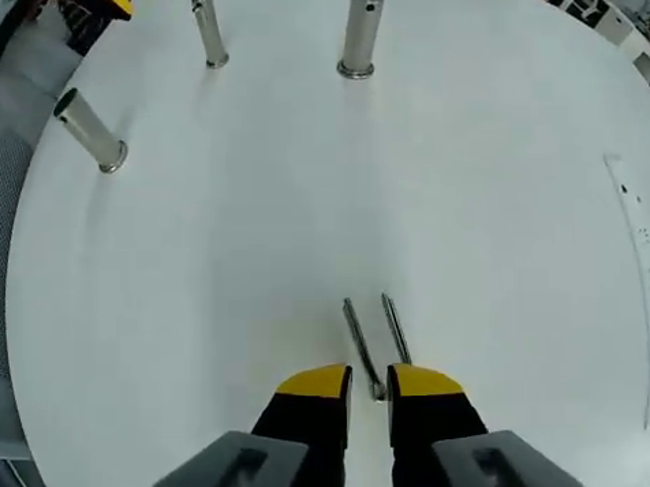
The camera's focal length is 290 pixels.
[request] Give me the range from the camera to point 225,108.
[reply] 7 inches
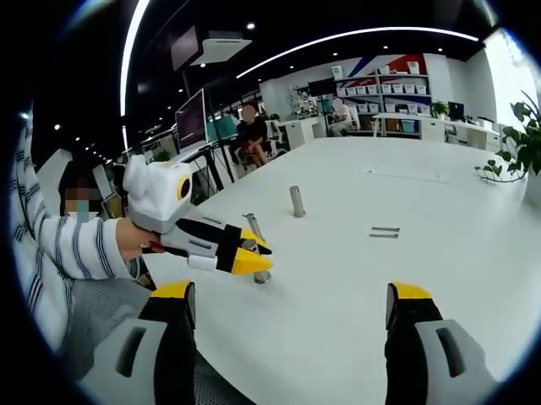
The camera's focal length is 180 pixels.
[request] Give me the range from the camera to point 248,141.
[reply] 89 inches
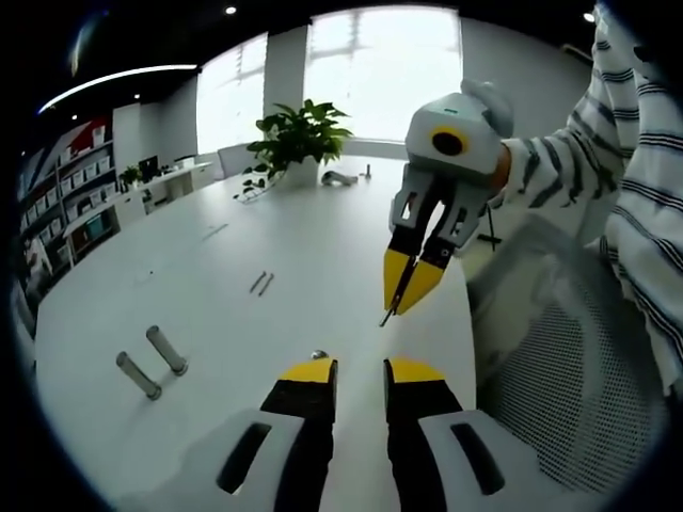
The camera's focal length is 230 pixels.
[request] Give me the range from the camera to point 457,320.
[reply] 11 inches
